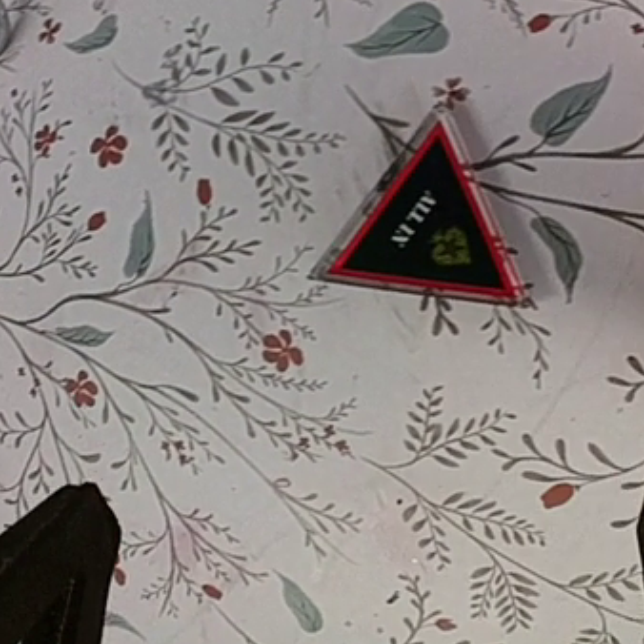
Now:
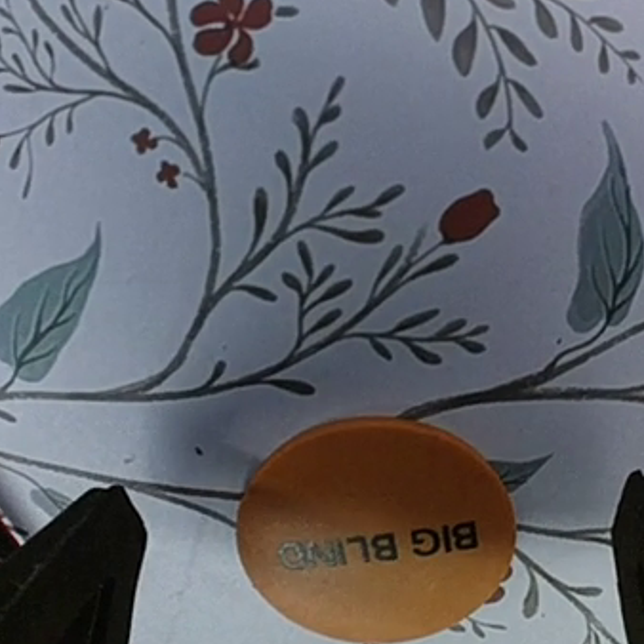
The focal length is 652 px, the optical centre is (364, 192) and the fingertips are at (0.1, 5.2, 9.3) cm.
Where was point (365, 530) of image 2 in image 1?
out of view
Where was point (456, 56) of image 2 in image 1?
out of view
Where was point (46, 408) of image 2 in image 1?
[559, 162]
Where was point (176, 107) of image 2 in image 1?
out of view
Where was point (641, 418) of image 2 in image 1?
out of view
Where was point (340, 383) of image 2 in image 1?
out of view
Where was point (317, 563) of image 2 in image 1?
out of view
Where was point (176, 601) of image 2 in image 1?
[610, 300]
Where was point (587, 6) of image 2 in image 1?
out of view
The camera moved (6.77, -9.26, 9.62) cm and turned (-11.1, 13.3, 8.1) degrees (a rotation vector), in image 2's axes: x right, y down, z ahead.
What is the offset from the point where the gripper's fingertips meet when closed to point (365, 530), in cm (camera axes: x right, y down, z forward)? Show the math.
Same point in image 1: out of view, so can't triangulate
Depth by eye ≈ 10.1 cm
Right of the camera ≈ 0.0 cm
Down from the camera ≈ 5.8 cm
From the fingertips = (right, down, depth) - fingertips = (0.0, 5.8, 10.1) - (0.1, 5.2, 9.3) = (-0.1, 0.6, 0.8) cm
Would the fingertips close on that exact spot? yes
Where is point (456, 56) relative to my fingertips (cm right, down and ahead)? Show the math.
Same point in image 1: out of view, so can't triangulate
Depth by eye ≈ 9.8 cm
Right of the camera = (x - centre x) * depth / focal length = (456 - 364) * 9.8 / 652 = 1.4 cm
Down from the camera = (y - centre y) * depth / focal length = (56 - 192) * 9.8 / 652 = -2.0 cm
From the fingertips = (right, down, depth) - fingertips = (1.4, -2.0, 9.8) - (0.1, 5.2, 9.3) = (1.3, -7.2, 0.5) cm
Would the fingertips close on that exact spot? no
